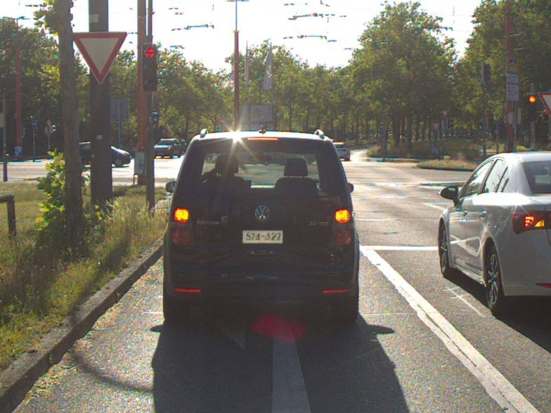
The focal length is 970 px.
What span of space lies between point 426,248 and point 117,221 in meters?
4.61

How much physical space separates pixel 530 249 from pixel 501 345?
1.10 metres

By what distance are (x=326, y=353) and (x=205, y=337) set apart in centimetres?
111

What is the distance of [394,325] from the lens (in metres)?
8.50

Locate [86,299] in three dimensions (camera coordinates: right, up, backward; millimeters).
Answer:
(-1700, -795, -8800)

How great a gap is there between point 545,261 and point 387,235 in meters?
8.50

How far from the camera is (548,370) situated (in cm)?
679

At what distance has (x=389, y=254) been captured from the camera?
13.9 m

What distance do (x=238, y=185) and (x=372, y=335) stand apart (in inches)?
95.0

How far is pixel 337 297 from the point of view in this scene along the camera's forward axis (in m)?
8.08

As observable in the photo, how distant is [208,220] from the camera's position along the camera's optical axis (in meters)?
8.02

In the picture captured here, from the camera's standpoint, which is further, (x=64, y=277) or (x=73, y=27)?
(x=73, y=27)

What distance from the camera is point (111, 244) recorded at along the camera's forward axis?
12.9 metres

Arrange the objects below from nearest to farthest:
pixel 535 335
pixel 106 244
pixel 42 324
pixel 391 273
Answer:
pixel 42 324, pixel 535 335, pixel 391 273, pixel 106 244

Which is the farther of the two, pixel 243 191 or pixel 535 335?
pixel 243 191

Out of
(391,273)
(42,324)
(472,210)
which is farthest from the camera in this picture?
(391,273)

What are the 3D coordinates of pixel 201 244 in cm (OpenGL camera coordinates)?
(-61, -30, -804)

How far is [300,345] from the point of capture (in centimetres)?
766

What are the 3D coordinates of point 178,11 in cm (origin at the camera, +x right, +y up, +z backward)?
(-403, 769, -3996)

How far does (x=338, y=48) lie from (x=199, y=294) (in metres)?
33.3

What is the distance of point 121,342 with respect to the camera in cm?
762

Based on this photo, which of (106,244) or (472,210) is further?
(106,244)

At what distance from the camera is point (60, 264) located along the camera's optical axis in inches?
380
